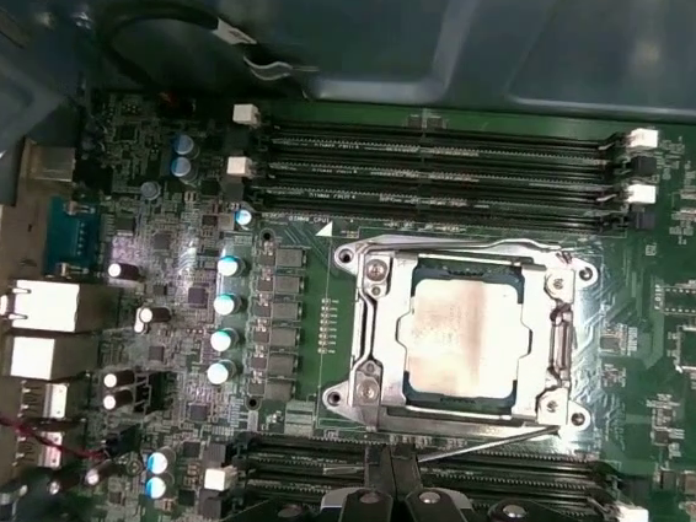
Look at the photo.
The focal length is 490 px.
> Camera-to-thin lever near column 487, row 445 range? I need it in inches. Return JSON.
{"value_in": 7.2}
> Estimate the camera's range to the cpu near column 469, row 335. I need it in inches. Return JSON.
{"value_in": 7.2}
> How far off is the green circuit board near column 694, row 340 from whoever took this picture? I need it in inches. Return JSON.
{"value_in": 7.3}
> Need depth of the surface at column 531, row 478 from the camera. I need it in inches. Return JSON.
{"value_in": 7.1}
